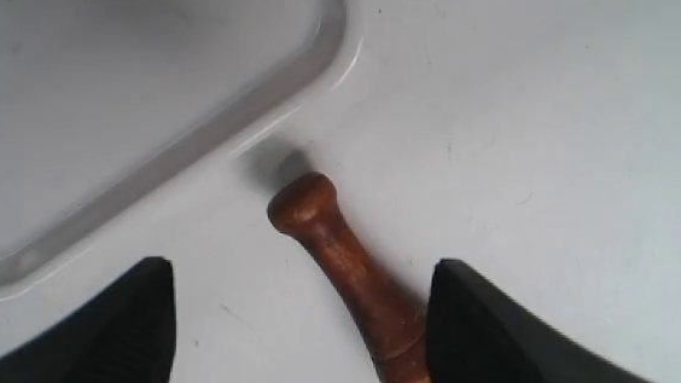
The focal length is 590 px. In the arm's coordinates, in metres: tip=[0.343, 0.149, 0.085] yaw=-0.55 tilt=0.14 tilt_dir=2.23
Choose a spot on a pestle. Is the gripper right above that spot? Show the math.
Pestle: pixel (355, 273)
Where the gripper would land: (329, 194)
Gap right in the picture ≈ 0.011 m
Gap up in the picture ≈ -0.025 m
Picture right, in the arm's axes = (cos(yaw), sin(yaw)) = (cos(-0.55), sin(-0.55)) = (0.853, -0.523)
Picture up, in the arm's axes = (-sin(yaw), cos(yaw)) = (0.523, 0.853)
Move = gap right × picture right + gap up × picture up = 0.011 × (0.853, -0.523) + (-0.025) × (0.523, 0.853) = (-0.004, -0.027) m
Goal = tip + move = (0.343, 0.149) + (-0.004, -0.027) = (0.339, 0.122) m
Distance to move = √((-0.004)² + (-0.027)²) = 0.027 m
Lined up (within 0.02 m)? 0.027 ≥ 0.02, so no
